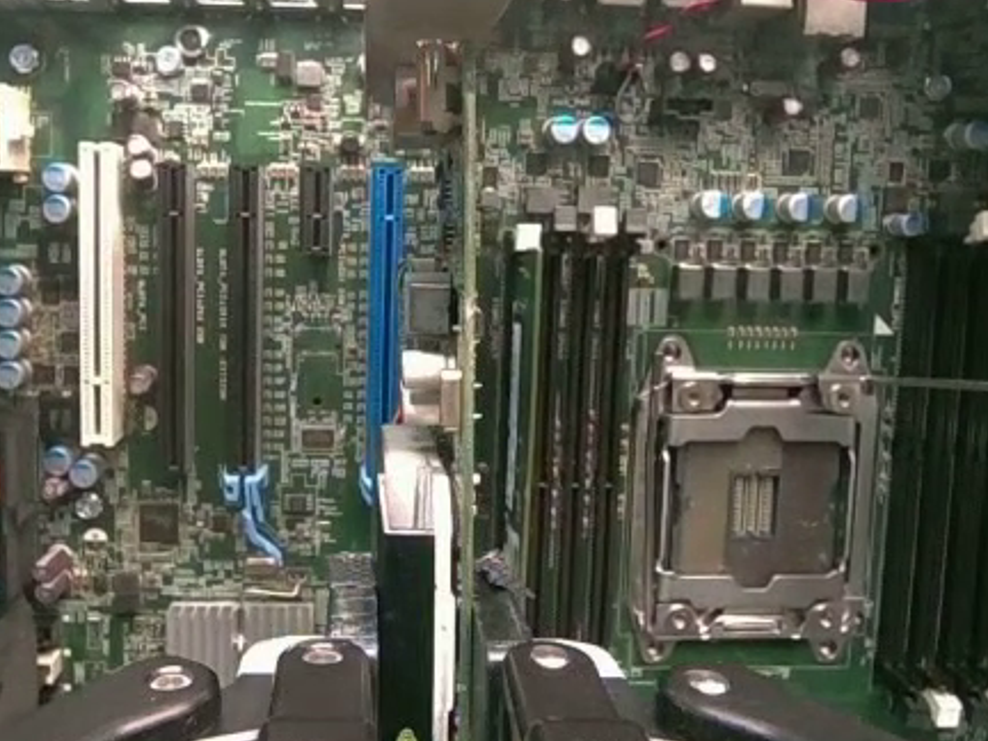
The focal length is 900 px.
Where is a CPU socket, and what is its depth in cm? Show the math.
Location: (753, 460)
Edge pixels: (750, 639), (757, 374)
Span in the image = √((757 - 750)² + (639 - 374)²) = 265 px
Actual span ≈ 8.4 cm
Distance from the camera = focal length × actual span / span in the image = 900 × 8.4 / 265 = 28.5 cm
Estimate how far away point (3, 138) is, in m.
0.241
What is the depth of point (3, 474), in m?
0.247
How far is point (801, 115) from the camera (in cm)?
26.8
